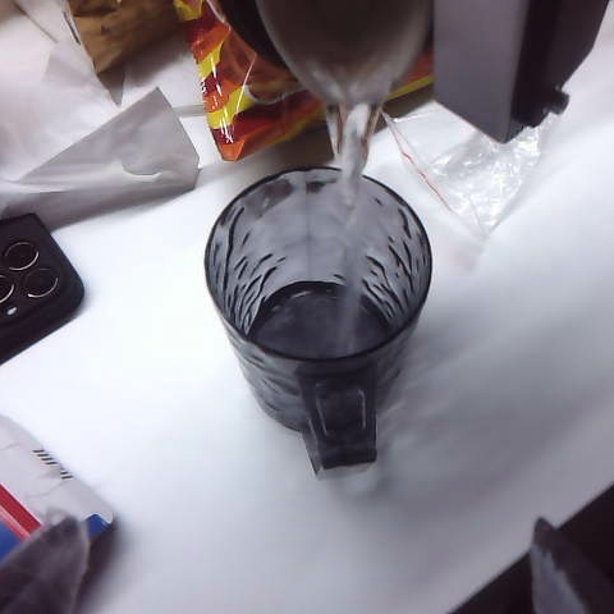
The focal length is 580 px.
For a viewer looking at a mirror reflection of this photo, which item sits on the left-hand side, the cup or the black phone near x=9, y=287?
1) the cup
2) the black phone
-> 1
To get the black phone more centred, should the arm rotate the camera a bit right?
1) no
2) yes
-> 1
